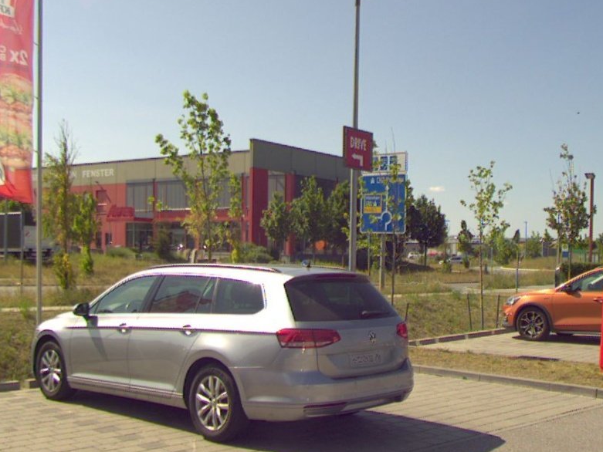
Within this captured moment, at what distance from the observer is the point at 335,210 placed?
70.1 m

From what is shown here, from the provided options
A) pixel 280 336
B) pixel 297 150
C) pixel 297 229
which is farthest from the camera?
pixel 297 150

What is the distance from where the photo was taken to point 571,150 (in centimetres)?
3130

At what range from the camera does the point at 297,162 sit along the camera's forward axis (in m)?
78.4

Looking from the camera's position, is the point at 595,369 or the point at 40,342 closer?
the point at 40,342

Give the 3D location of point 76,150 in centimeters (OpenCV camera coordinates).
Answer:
(-687, -219, 2360)

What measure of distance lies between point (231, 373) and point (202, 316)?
616 mm

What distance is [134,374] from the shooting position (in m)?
7.24

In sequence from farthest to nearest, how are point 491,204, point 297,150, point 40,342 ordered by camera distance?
point 297,150 > point 491,204 > point 40,342

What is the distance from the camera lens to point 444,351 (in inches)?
472

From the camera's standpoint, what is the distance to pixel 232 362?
620 centimetres

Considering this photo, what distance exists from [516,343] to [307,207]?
173 ft

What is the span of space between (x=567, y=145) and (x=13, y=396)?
89.2ft

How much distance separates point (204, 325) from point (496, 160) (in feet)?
65.2

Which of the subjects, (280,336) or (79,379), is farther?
(79,379)

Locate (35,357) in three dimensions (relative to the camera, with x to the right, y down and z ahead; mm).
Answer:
(-2970, 1412, 8522)

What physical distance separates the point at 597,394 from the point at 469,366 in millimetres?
2065

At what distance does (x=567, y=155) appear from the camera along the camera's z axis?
31155 millimetres

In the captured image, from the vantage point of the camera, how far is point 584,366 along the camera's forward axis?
32.6ft

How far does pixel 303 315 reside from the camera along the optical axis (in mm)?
6013

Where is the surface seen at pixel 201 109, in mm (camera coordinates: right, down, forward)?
(-2009, -2262, 15659)

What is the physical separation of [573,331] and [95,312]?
9.90 m
